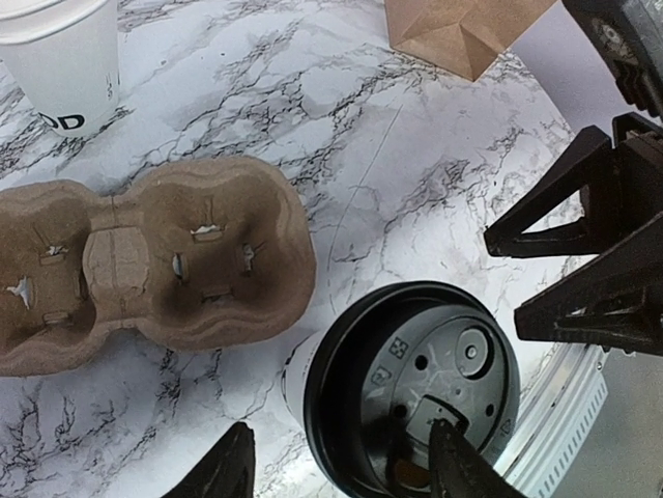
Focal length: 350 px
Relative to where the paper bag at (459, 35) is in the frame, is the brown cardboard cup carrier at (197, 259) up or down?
down

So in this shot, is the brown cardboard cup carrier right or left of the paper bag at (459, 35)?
left

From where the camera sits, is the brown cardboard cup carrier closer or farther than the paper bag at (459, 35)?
closer

